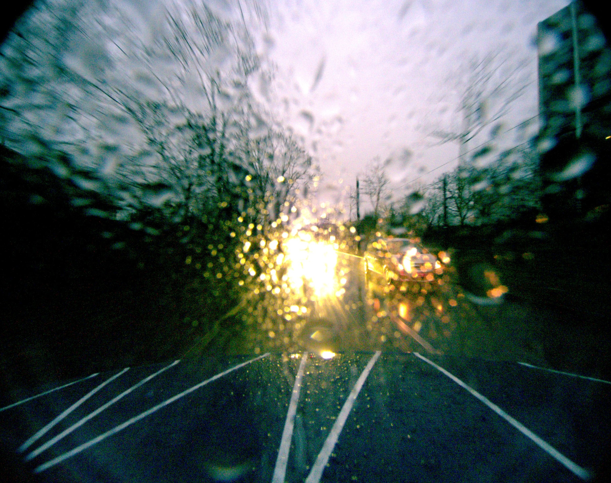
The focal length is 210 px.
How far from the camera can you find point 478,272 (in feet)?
30.2

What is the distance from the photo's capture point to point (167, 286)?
5.46m

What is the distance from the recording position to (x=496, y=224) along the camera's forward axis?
34.5 m

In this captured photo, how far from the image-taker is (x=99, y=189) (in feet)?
22.9

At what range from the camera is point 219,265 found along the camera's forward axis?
909cm

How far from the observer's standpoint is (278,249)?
96.7 ft

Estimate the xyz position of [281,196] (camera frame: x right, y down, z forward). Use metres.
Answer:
(-2.82, -5.43, 24.38)

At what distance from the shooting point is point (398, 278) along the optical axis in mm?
7477

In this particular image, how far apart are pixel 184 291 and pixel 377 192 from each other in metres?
16.5

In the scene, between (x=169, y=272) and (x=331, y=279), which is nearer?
(x=169, y=272)

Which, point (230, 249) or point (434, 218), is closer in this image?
point (230, 249)

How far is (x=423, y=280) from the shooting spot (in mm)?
7303

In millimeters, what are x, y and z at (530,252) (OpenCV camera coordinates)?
(22915, 899, 22009)

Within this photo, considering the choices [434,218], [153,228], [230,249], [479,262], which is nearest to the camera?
[153,228]

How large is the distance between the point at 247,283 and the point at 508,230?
1504 inches

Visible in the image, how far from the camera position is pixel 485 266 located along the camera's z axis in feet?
37.2

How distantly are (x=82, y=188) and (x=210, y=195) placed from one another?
25.2ft

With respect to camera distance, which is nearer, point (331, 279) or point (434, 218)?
point (331, 279)

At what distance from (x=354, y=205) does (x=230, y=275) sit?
22.1 meters

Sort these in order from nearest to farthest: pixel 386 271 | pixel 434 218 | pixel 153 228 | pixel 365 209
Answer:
pixel 386 271, pixel 153 228, pixel 365 209, pixel 434 218

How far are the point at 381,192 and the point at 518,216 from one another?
2787 cm

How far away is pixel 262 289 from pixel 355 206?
74.4ft

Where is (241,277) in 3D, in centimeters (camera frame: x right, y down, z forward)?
(-261, 134, 863)
